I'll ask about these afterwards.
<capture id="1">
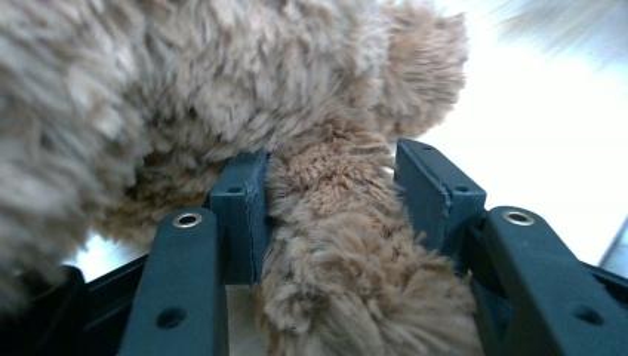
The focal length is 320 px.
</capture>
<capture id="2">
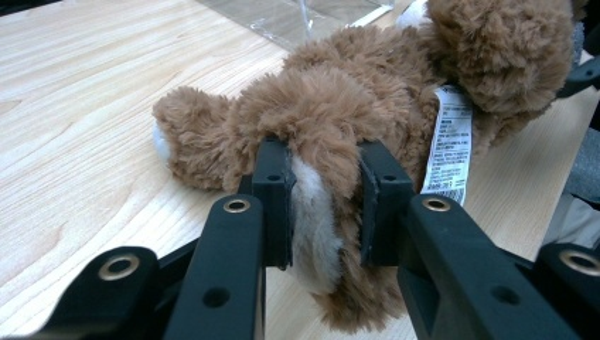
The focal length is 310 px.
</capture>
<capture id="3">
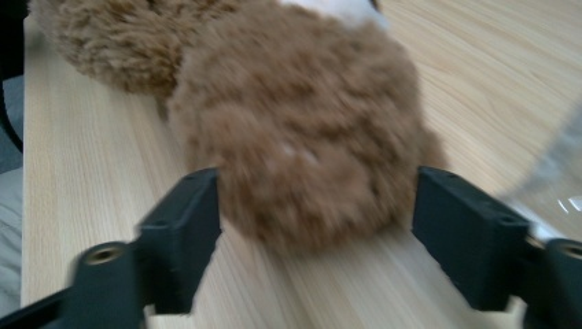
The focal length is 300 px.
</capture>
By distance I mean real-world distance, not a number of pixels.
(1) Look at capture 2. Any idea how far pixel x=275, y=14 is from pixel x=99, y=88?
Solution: 0.240m.
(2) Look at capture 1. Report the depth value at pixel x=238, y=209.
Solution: 0.081m.
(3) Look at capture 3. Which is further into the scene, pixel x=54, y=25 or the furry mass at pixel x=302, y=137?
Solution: Pixel x=54, y=25.
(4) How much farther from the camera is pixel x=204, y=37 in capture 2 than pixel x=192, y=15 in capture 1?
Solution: 0.295m.
